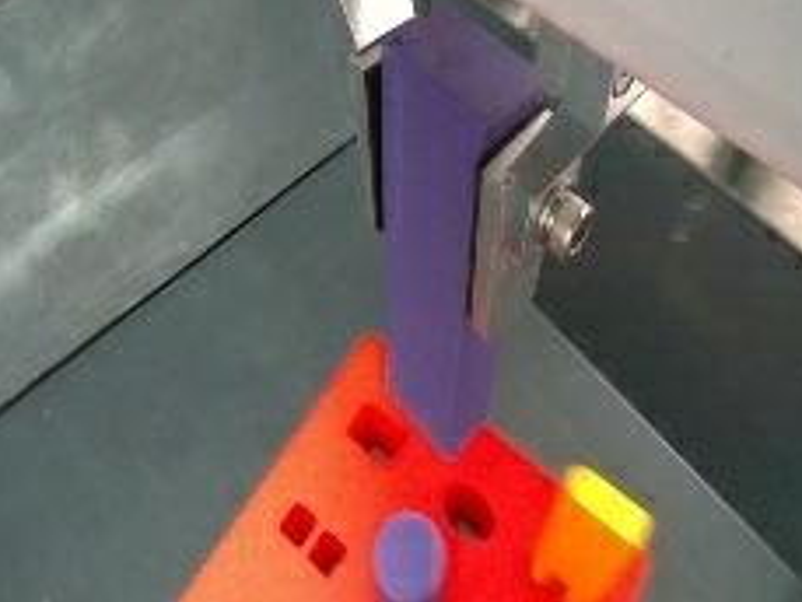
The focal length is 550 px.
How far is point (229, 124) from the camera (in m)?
0.517
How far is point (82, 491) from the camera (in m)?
0.416
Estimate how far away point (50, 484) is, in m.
0.418
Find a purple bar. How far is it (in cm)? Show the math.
Location: (411, 554)
Edges: (379, 589), (439, 589)
Apparent span = 439 - 379 = 60 px
True span ≈ 2.7 cm
Depth = focal length * true span / apparent span = 550 * 2.7 / 60 = 24.8 cm
